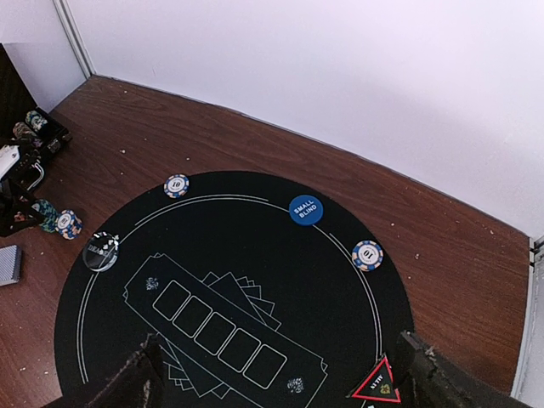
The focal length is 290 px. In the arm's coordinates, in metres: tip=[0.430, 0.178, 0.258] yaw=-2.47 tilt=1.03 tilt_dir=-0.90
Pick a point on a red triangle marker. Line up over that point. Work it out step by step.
Red triangle marker: pixel (376, 387)
Spot straight below the gripper: (280, 373)
Gap right in the image ~ 0.108 m
Gap up in the image ~ -0.026 m
Image right, in the arm's axes = (cos(yaw), sin(yaw)) = (cos(-2.47), sin(-2.47)) = (-0.783, -0.622)
Image up, in the arm's axes = (-sin(yaw), cos(yaw)) = (0.622, -0.783)
Move = gap right * image right + gap up * image up = 0.108 * (-0.783, -0.622) + (-0.026) * (0.622, -0.783) = (-0.101, -0.047) m
Goal = tip + move = (0.430, 0.178) + (-0.101, -0.047) = (0.329, 0.131) m
Distance to move = sqrt((-0.101)**2 + (-0.047)**2) = 0.111 m
Lined up already (within 0.02 m)? 0.111 >= 0.02, so no
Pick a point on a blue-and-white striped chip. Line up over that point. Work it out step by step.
Blue-and-white striped chip: pixel (367, 254)
Spot straight below the gripper: (280, 373)
Gap right in the image ~ 0.114 m
Gap up in the image ~ 0.140 m
Image right, in the arm's axes = (cos(yaw), sin(yaw)) = (cos(-2.47), sin(-2.47)) = (-0.783, -0.622)
Image up, in the arm's axes = (-sin(yaw), cos(yaw)) = (0.622, -0.783)
Move = gap right * image right + gap up * image up = 0.114 * (-0.783, -0.622) + 0.140 * (0.622, -0.783) = (-0.002, -0.181) m
Goal = tip + move = (0.430, 0.178) + (-0.002, -0.181) = (0.428, -0.003) m
Distance to move = sqrt((-0.002)**2 + (-0.181)**2) = 0.181 m
Lined up already (within 0.02 m)? 0.181 >= 0.02, so no
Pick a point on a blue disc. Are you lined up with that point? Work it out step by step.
Blue disc: pixel (304, 207)
Spot straight below the gripper: (280, 373)
Gap right in the image ~ 0.037 m
Gap up in the image ~ 0.221 m
Image right, in the arm's axes = (cos(yaw), sin(yaw)) = (cos(-2.47), sin(-2.47)) = (-0.783, -0.622)
Image up, in the arm's axes = (-sin(yaw), cos(yaw)) = (0.622, -0.783)
Move = gap right * image right + gap up * image up = 0.037 * (-0.783, -0.622) + 0.221 * (0.622, -0.783) = (0.108, -0.196) m
Goal = tip + move = (0.430, 0.178) + (0.108, -0.196) = (0.538, -0.018) m
Distance to move = sqrt(0.108**2 + (-0.196)**2) = 0.224 m
Lined up (within 0.02 m)? 0.224 >= 0.02, so no
